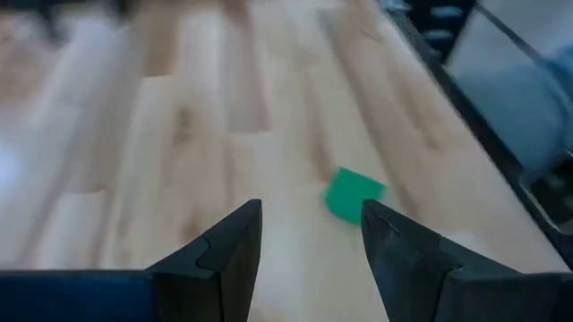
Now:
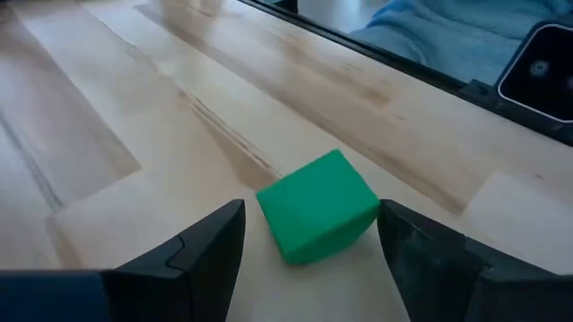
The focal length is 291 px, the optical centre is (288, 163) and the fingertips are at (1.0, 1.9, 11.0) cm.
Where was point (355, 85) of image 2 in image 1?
[426, 130]
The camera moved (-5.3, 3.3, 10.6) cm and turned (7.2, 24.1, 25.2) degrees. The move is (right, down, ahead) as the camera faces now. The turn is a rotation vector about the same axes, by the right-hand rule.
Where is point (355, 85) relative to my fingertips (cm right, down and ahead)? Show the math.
In image 1: (426, 130)
Lens distortion: small
With the camera's turn undone = (426, 130) rotated by (-7.2, -24.1, -25.2) degrees = (281, 143)
Disparity in x = 281 - 355 = -74 px
Pixels from centre = 281 - 288 = -7 px
Depth = (focal length * move right - pixels from centre * move ahead) / disparity = (291 * (-5.3) - (-7) * 10.6) / (-74) = (-1542.3 - (-74.2)) / (-74) = -1468.1 / (-74) = 19.8 cm
Right of the camera = (x - centre x) * depth / focal length = (355 - 288) * 19.8 / 291 = 4.6 cm
Down from the camera = (y - centre y) * depth / focal length = (85 - 163) * 19.8 / 291 = -5.3 cm
Offset = (right, down, depth) - fingertips = (4.6, -5.3, 19.8) - (1.0, 1.9, 11.0) = (3.6, -7.2, 8.8) cm
Would closing now pinch that exact spot? no
